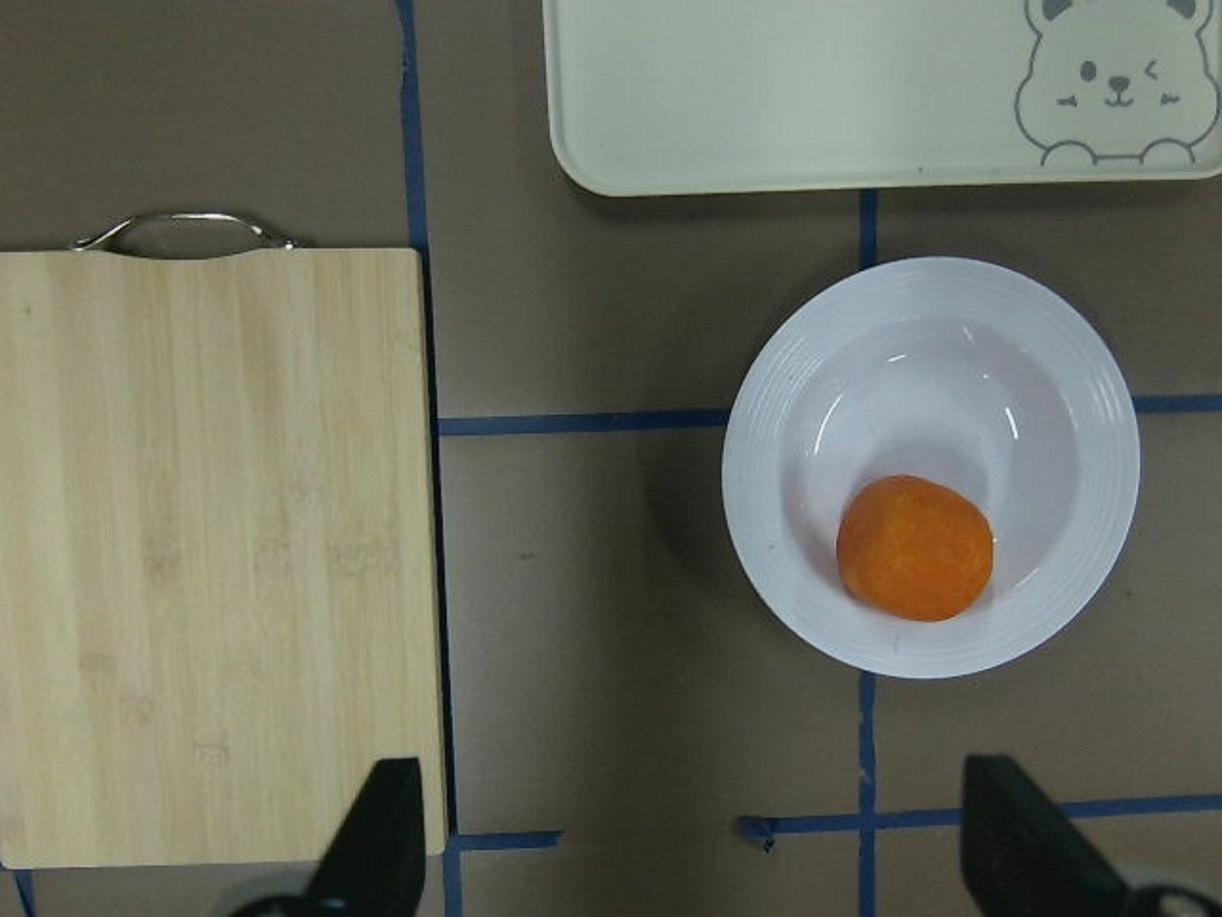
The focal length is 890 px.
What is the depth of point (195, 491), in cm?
46.7
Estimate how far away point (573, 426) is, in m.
0.48
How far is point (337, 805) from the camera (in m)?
0.49
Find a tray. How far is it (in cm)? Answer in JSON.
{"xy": [676, 96], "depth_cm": 46.4}
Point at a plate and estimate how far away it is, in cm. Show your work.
Pixel: (948, 371)
Opposite edges: (930, 258), (930, 677)
Size in the image = 677 - 258 = 419 px
Actual size ≈ 22.0 cm
Depth = focal length · actual size / size in the image = 890 · 22.0 / 419 = 46.7 cm
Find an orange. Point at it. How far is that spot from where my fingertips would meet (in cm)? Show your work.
Where the fingertips would meet: pixel (684, 779), depth ≈ 16.0 cm
Orange: pixel (913, 543), depth ≈ 43.1 cm
Ahead = object depth - fingertip depth = 43.1 - 16.0 = 27.1 cm
Right of the fingertips ≈ 13.2 cm
Down from the fingertips ≈ -1.8 cm
Distance = √(ahead² + right² + down²) = √(27.1² + 13.2² + (-1.8)²) = 30.2 cm
